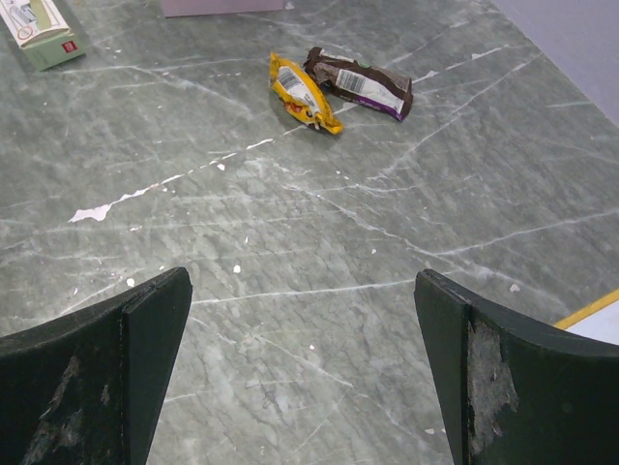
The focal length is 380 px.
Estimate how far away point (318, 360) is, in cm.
32.6
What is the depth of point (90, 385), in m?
0.081
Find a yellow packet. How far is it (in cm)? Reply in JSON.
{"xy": [304, 99], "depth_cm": 38.9}
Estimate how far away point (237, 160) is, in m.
0.399
